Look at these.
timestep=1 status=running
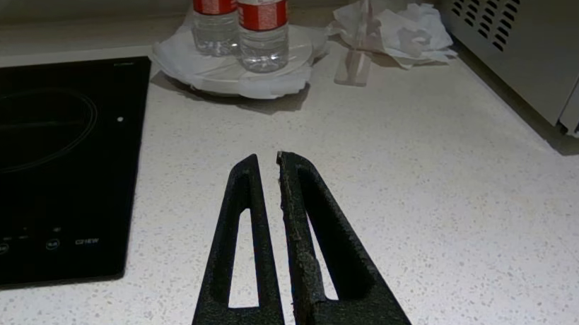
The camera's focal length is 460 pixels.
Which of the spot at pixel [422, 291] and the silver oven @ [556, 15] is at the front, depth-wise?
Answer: the spot at pixel [422, 291]
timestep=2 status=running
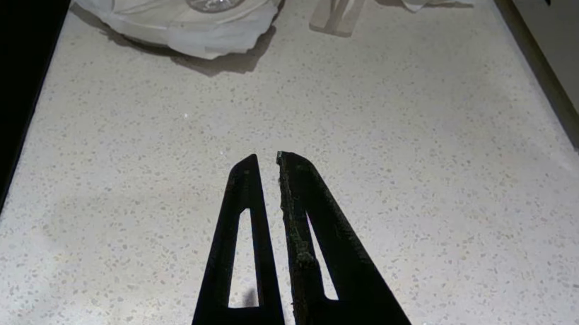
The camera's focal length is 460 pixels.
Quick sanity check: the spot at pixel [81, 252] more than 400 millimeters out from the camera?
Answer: no
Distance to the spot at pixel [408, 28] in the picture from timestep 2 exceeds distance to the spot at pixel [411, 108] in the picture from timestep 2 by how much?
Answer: 68 millimeters
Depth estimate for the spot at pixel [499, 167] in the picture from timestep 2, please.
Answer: 393 millimeters
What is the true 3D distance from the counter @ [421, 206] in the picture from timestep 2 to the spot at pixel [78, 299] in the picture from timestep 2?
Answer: 263 millimeters
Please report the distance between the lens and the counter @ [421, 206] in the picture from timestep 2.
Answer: 365 millimeters
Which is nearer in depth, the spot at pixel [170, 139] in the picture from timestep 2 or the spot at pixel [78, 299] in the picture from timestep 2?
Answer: the spot at pixel [78, 299] in the picture from timestep 2
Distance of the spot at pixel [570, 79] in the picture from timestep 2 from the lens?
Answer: 412 millimeters
